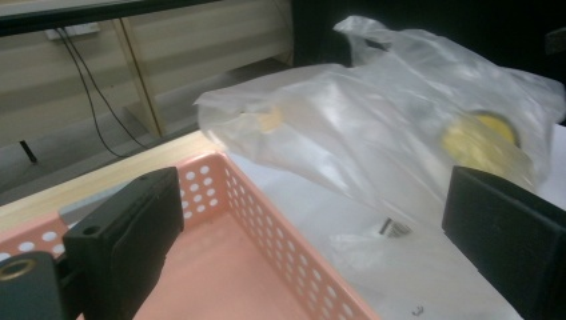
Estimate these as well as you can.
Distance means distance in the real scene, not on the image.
Question: Can you estimate how far pixel (36,226) is from pixel (287,270)?
Answer: About 20.3 centimeters apart.

Question: For the log: distance between pixel (143,96) and pixel (58,244)?
Answer: Around 131.7 centimeters, point to point.

Question: Tell me the distance between the camera and pixel (287,270).
Answer: About 24.9 centimeters from the camera.

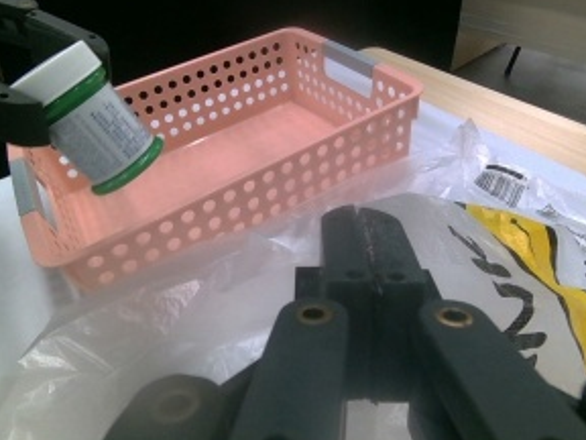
Question: Can you estimate how far the basket at (294,117) is from the bottle at (94,121)?
Answer: About 33.4 centimeters apart.

Question: For the log: distance between pixel (300,115) and pixel (477,56)?
Answer: Around 179.3 centimeters, point to point.

Question: Tell me the distance between the camera and the bottle at (94,121).
Answer: About 17.7 centimeters from the camera.

